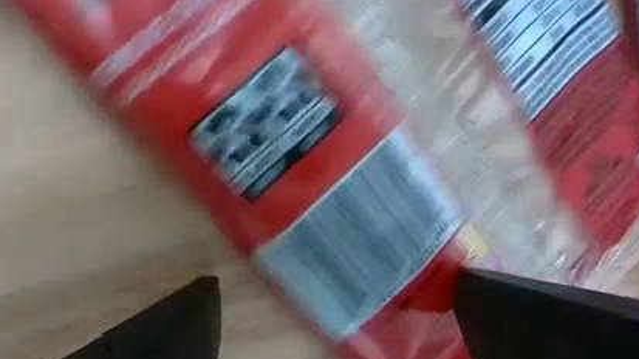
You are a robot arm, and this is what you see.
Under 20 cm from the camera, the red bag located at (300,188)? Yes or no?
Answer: Yes.
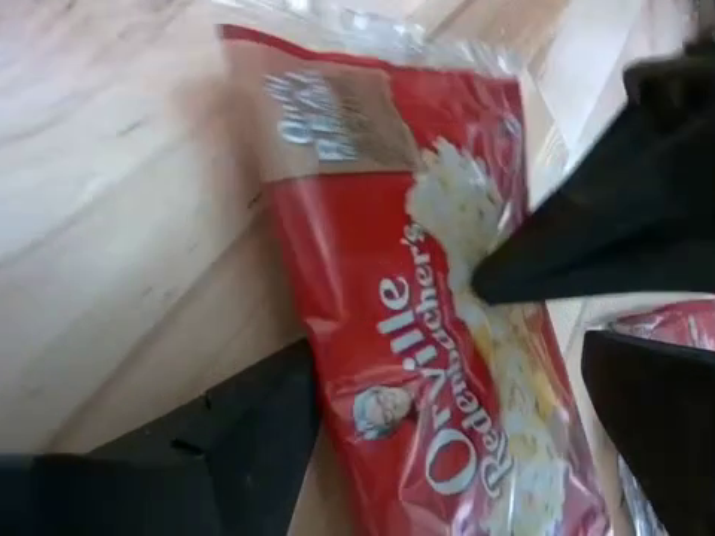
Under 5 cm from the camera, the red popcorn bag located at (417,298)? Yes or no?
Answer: No.
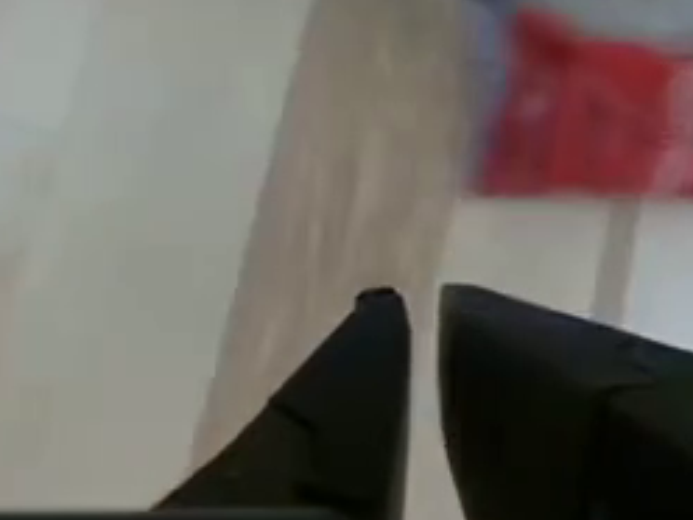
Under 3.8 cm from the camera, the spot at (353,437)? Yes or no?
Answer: No.
